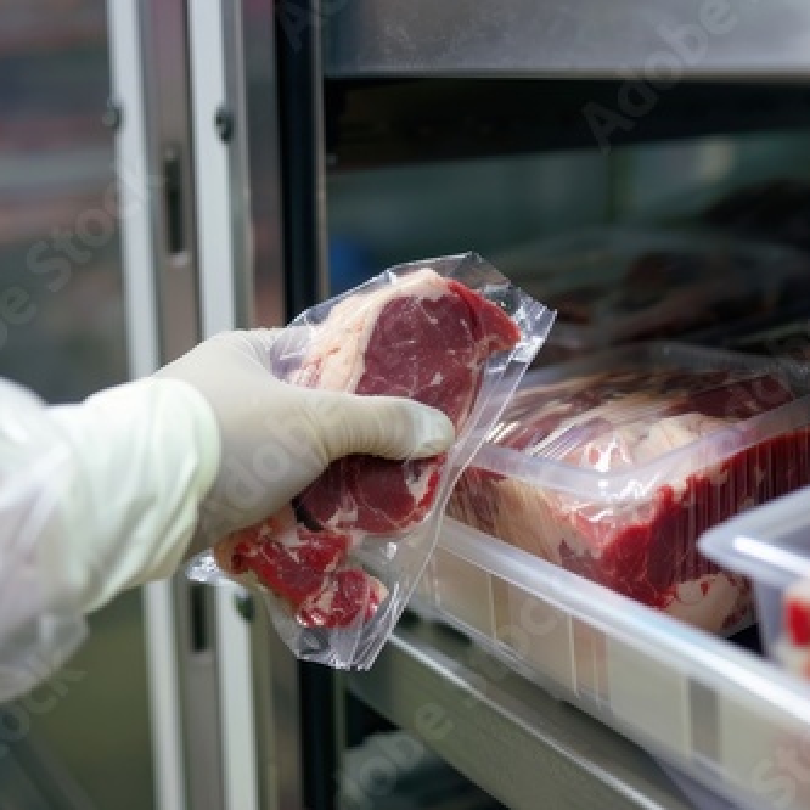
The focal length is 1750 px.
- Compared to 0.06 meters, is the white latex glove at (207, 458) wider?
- yes
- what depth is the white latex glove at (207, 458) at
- 81.5 centimeters
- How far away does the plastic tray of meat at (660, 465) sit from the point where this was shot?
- 85.6 centimeters
